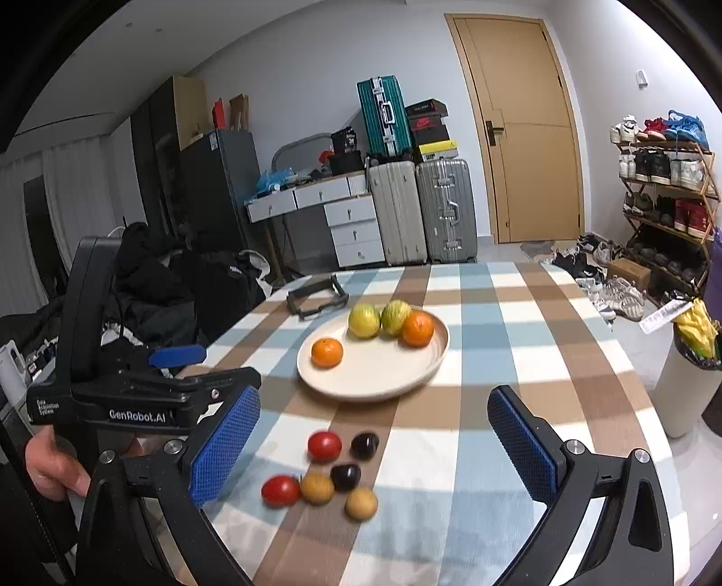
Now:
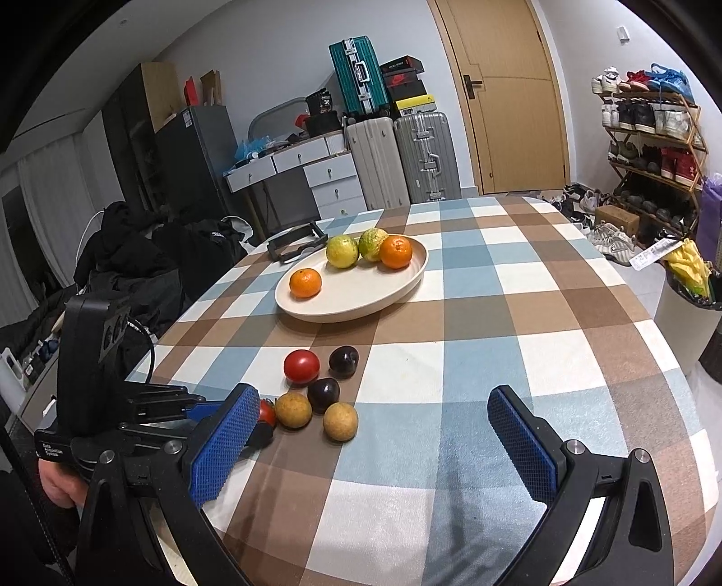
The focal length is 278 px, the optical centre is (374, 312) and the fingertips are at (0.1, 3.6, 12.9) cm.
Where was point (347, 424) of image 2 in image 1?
[369, 509]
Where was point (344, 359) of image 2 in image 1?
[367, 445]
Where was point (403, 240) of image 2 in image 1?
[426, 318]
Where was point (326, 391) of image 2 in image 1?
[349, 476]
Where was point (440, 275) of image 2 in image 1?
[458, 356]
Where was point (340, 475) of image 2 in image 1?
[359, 548]
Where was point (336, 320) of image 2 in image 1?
[358, 400]
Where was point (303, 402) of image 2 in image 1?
[328, 483]
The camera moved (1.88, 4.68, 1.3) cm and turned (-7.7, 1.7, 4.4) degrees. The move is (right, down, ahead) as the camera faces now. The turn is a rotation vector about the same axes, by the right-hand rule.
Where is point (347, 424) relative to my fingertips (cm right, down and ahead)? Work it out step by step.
Same point in image 1: (369, 509)
Lens distortion: too large to triangulate
Depth: about 16.9 cm
Right of the camera: about -1.7 cm
Down from the camera: about 7.3 cm
Offset = (right, down, depth) - fingertips = (-1.7, 7.3, 16.9) - (0.1, 3.6, 12.9) = (-1.8, 3.7, 4.0) cm
If I closed now, would that point be between the fingertips? no
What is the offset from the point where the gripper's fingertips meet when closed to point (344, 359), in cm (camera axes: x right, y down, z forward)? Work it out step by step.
Same point in image 1: (367, 445)
Lens distortion: too large to triangulate
Depth: about 22.1 cm
Right of the camera = (x - centre x) * depth / focal length = (344 - 374) * 22.1 / 278 = -2.4 cm
Down from the camera = (y - centre y) * depth / focal length = (359 - 312) * 22.1 / 278 = 3.7 cm
Offset = (right, down, depth) - fingertips = (-2.4, 3.7, 22.1) - (0.1, 3.6, 12.9) = (-2.5, 0.1, 9.2) cm
If I closed now, would that point be between the fingertips? no
